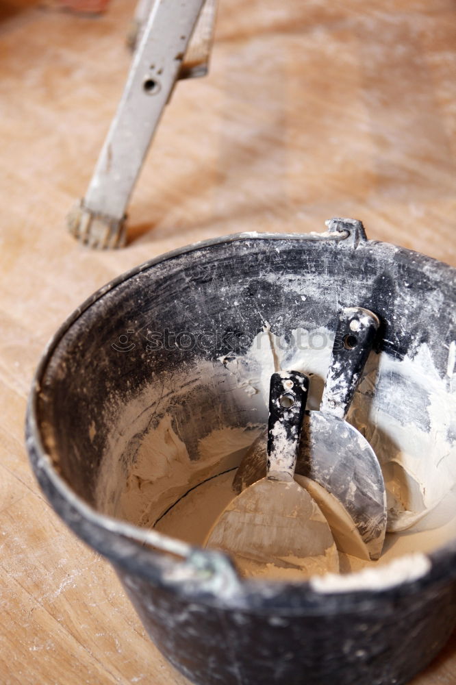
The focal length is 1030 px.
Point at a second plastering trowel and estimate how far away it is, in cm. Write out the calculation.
Position in the image: (337, 438)
Endpoints: (344, 309), (370, 557)
Size in pixels = √((370 - 344)² + (557 - 309)²) = 249 px
Physical size ≈ 19.7 cm
Depth = focal length × physical size / size in pixels = 1030 × 19.7 / 249 = 81.5 cm
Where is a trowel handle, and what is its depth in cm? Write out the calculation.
Position in the image: (348, 359)
Endpoints: (332, 414), (362, 308)
Size in pixels = √((362 - 332)² + (414 - 308)²) = 110 px
Physical size ≈ 8.5 cm
Depth = focal length × physical size / size in pixels = 1030 × 8.5 / 110 = 79.6 cm
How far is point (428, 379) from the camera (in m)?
0.80
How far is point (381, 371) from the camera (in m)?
0.82
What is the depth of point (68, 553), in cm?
83.5
